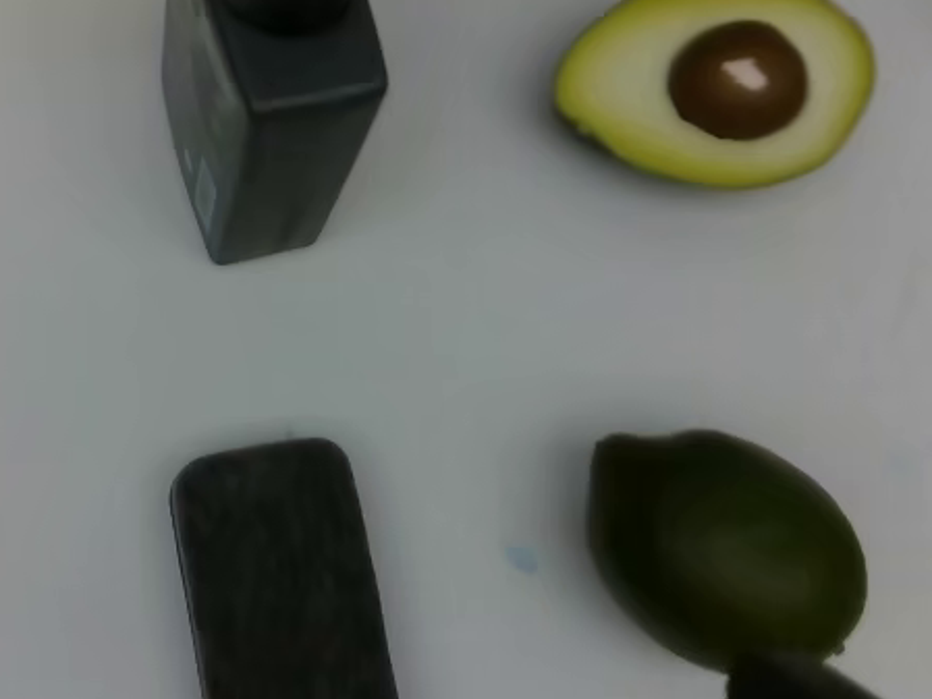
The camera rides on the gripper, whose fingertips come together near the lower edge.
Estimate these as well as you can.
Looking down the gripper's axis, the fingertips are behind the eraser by 7.1in.
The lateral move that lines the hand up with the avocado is 4.4in to the right.
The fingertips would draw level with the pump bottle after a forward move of 6.7in.
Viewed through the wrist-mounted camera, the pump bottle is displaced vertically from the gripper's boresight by 1.1in up.
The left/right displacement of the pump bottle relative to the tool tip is 0.2in to the left.
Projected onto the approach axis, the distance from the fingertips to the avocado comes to 7.0in.
